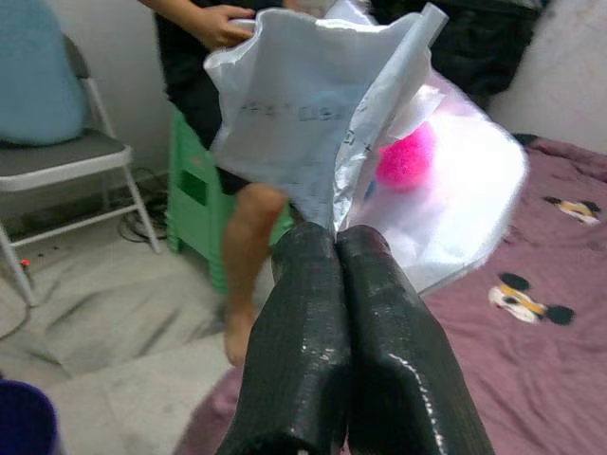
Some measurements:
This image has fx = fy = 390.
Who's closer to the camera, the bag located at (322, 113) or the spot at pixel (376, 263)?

the spot at pixel (376, 263)

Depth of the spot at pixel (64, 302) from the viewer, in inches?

44.4 in

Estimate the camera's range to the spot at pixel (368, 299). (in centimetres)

6.6 cm

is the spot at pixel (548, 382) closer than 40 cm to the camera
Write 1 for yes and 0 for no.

0

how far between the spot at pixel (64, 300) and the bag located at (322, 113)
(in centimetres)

125.6 cm

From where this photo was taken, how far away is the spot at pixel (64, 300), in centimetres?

113.6 cm

